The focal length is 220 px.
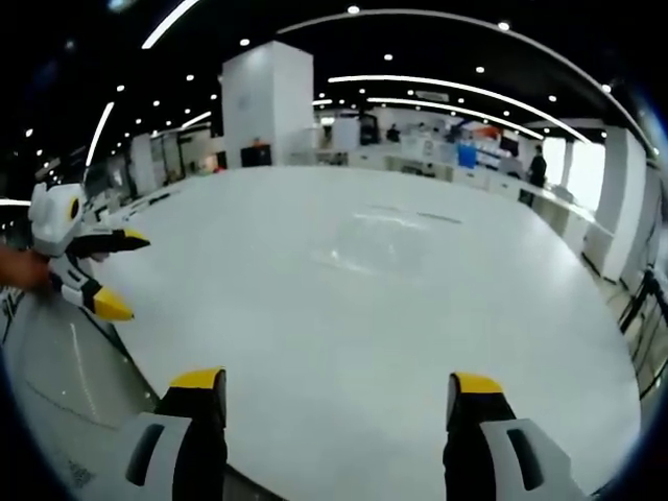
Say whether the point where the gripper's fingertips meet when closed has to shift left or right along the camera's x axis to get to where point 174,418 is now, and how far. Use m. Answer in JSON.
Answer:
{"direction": "left", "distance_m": 0.071}

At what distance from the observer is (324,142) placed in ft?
7.657

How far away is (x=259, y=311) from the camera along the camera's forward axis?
0.246 meters

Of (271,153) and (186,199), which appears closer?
(186,199)

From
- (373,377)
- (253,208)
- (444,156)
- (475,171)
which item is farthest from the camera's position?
(444,156)

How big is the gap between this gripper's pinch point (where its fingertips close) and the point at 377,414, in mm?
72

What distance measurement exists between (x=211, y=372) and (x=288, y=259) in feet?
0.860

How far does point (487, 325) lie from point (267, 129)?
9.036ft

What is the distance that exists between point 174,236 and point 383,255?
0.477 meters

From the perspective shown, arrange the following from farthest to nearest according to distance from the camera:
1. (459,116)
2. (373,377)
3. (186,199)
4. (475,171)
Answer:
(459,116), (475,171), (186,199), (373,377)

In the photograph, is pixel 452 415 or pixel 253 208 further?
pixel 253 208

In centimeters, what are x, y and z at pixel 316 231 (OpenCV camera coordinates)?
(-3.4, -6.7, 42.8)

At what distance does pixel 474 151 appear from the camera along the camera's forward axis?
68.71 inches

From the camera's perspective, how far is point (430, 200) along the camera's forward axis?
24.90 inches

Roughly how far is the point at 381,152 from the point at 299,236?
2.240 m

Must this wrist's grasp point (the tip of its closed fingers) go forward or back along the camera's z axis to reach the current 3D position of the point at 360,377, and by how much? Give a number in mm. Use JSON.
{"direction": "forward", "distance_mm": 51}

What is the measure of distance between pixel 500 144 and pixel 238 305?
5412 mm

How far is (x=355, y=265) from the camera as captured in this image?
327mm

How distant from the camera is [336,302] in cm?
26.1

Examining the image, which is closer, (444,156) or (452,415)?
(452,415)

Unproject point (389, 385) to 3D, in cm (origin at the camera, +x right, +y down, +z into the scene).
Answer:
(4.9, 10.5, 17.0)

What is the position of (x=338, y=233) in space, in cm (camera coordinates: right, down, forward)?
(0.8, -6.2, 41.7)

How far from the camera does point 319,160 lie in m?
2.483

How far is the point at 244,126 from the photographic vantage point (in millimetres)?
2235

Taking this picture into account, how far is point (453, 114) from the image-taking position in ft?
13.036

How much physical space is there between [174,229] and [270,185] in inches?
16.71

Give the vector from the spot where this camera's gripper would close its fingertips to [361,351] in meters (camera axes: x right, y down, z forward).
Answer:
(0.015, 0.028, 0.075)
